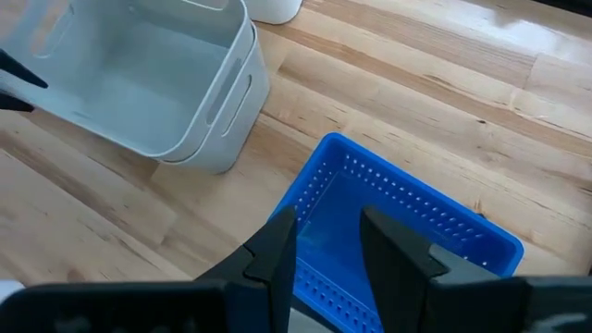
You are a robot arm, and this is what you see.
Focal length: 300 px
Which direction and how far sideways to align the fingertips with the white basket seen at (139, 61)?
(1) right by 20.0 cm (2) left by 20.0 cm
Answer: 2
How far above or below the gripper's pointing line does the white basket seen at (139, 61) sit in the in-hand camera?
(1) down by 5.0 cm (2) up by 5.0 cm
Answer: 2
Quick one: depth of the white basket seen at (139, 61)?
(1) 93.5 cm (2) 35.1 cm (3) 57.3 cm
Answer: 2
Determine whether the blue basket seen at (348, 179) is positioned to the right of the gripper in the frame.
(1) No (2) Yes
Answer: 2
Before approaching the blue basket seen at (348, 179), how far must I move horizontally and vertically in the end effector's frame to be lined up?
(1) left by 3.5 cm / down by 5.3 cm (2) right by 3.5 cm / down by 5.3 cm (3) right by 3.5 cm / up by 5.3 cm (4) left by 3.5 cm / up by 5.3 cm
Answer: 2
